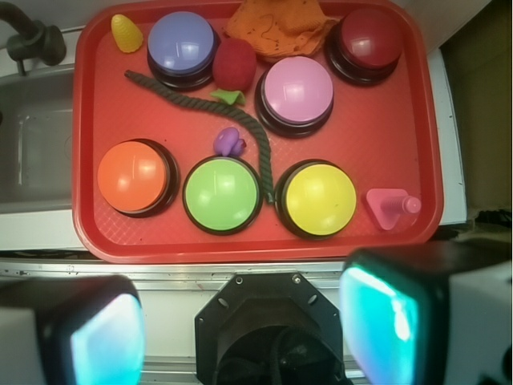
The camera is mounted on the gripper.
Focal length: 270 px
**From this photo, how wide is the dark-red fuzzy plush strawberry?
A) 9 cm
B) 20 cm
C) 4 cm**
C

**Depth to the red tray, please.
A) 29 cm
B) 66 cm
C) 44 cm**
A

**How far into the scene is the dark-red fuzzy plush strawberry, counting from the camera?
A) 56 cm
B) 26 cm
C) 12 cm**
B

